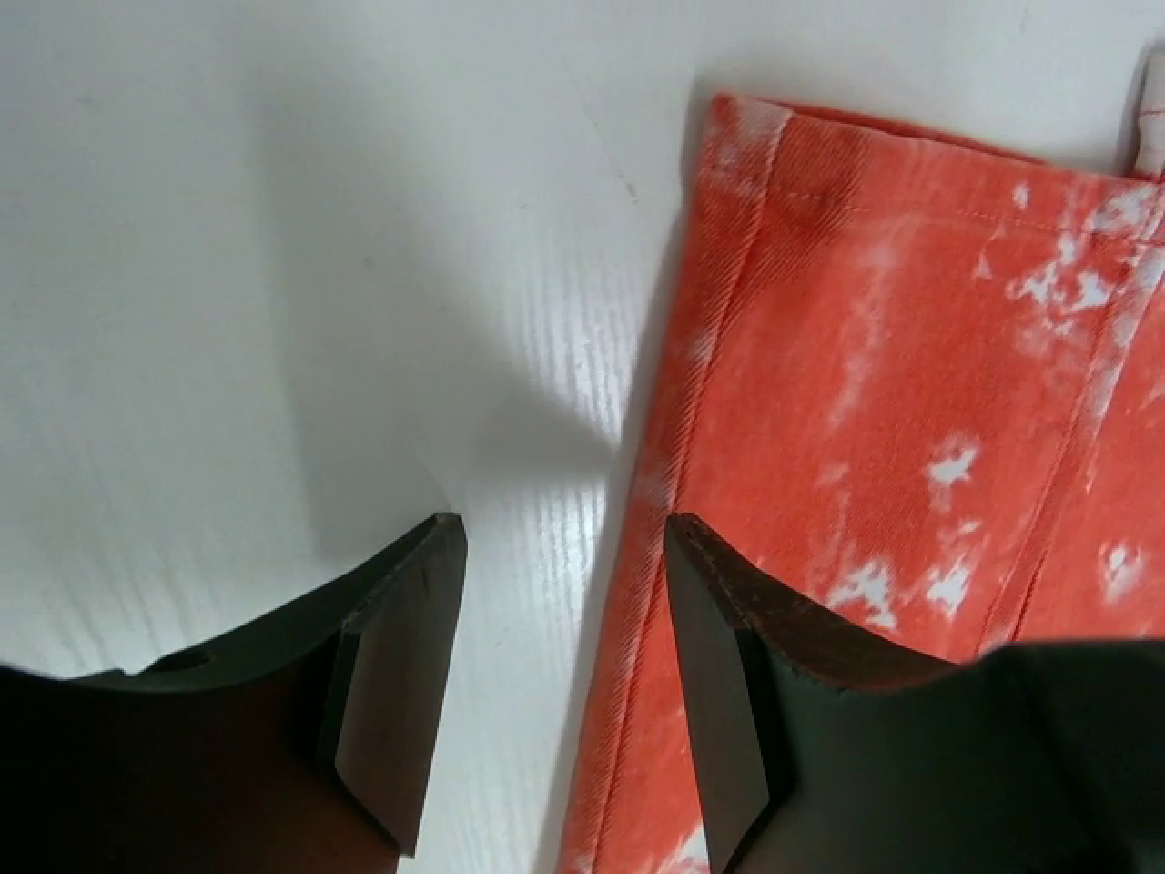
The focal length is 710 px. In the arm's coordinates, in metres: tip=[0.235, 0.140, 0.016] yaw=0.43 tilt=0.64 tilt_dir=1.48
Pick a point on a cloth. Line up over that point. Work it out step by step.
Cloth: at (907, 405)
Spot straight below the gripper: (545, 507)
Offset right in the image ≈ 0.090 m
Offset up in the image ≈ 0.017 m
Image right, in the arm's axes = (cos(yaw), sin(yaw)) = (cos(0.43), sin(0.43)) = (0.909, 0.417)
Image up, in the arm's axes = (-sin(yaw), cos(yaw)) = (-0.417, 0.909)
Move = offset right × image right + offset up × image up = 0.090 × (0.909, 0.417) + 0.017 × (-0.417, 0.909) = (0.075, 0.053) m
Goal = tip + move = (0.235, 0.140) + (0.075, 0.053) = (0.310, 0.193) m
Length of the move = √(0.075² + 0.053²) = 0.092 m
Lined up before the move (within 0.02 m)? 0.092 ≥ 0.02, so no
